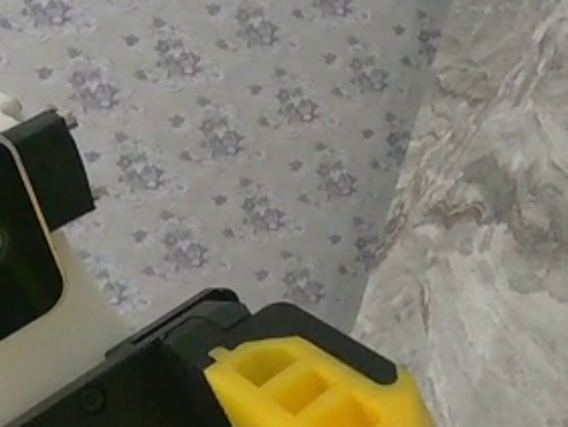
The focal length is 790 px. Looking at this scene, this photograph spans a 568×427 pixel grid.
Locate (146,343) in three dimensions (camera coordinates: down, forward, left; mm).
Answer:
(29, 174, 31)

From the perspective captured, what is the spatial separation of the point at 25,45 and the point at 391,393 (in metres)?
0.659

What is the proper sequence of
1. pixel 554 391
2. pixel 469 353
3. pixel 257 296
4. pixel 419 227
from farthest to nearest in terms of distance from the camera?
pixel 257 296 → pixel 419 227 → pixel 469 353 → pixel 554 391

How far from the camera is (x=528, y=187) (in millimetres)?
566

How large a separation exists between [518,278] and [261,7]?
1.309 ft

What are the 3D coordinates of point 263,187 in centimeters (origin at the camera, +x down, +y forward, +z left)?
(-2.6, 79.7, 2.1)

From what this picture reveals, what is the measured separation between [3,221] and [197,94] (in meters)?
0.632

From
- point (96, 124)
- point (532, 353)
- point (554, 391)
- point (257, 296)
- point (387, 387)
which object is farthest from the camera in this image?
point (257, 296)

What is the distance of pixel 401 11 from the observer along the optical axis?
0.845 m

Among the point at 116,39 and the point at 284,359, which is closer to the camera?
the point at 284,359

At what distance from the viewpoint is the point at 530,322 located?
20.33 inches

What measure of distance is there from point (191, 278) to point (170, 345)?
0.608 meters

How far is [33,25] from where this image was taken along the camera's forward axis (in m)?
0.722

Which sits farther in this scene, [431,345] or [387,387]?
[431,345]

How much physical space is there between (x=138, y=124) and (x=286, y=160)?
153 millimetres

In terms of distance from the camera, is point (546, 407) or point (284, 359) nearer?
point (284, 359)

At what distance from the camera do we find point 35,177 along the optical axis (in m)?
0.155

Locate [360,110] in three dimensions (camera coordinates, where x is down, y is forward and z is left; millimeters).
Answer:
(-108, 831, -80)

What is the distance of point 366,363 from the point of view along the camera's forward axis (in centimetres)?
15.0

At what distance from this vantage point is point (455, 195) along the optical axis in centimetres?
65.3

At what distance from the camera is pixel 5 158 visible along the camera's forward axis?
14.9 centimetres

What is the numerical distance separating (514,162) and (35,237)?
487mm

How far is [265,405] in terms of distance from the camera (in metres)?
0.145
